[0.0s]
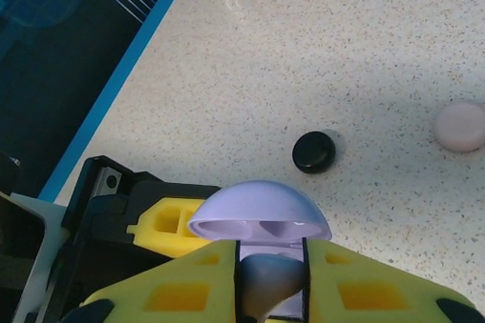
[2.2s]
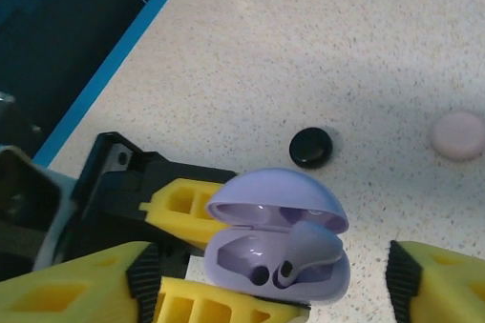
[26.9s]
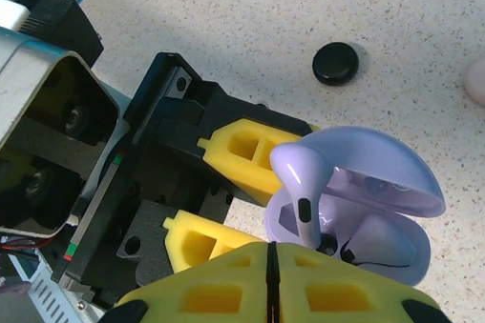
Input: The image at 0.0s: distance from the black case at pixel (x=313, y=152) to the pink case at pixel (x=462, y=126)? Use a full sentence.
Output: A string stretched from the black case at pixel (x=313, y=152) to the pink case at pixel (x=462, y=126) would measure 0.147 m.
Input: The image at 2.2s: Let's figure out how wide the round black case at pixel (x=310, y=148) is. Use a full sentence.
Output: Side to side, the width of the round black case at pixel (x=310, y=148) is about 0.048 m.
